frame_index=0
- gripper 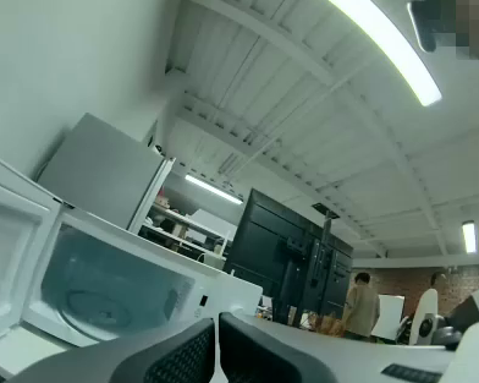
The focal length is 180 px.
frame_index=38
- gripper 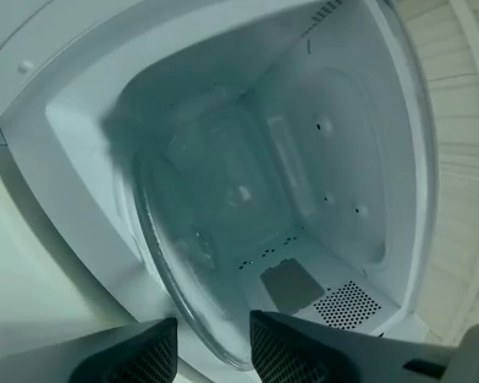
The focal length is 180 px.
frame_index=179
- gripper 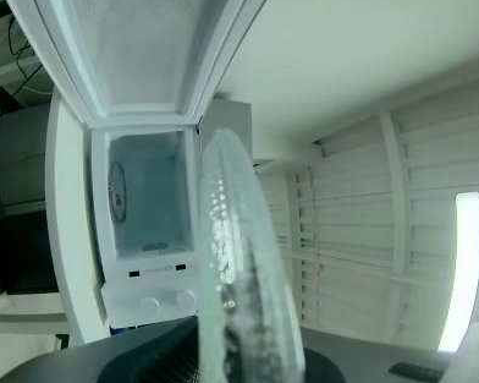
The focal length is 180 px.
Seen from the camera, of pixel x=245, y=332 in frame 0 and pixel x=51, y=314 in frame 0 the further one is pixel x=51, y=314 in frame 0.
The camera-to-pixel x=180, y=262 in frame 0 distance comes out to 336 mm.
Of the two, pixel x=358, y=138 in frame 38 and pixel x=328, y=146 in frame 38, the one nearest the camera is pixel x=358, y=138 in frame 38.
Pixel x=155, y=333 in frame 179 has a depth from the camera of 65 mm.
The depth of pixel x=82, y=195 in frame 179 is 290 mm.
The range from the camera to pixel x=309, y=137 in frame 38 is 248 mm.
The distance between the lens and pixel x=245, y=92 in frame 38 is 290 mm.
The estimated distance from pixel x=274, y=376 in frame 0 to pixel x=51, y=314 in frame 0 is 412 mm.
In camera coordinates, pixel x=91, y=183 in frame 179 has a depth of 323 mm.
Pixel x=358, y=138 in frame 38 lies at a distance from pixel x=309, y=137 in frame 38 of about 85 mm.
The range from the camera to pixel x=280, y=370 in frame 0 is 49 mm.
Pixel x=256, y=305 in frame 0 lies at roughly 338 mm from the camera.
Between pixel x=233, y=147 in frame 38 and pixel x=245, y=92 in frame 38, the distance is 90 mm.
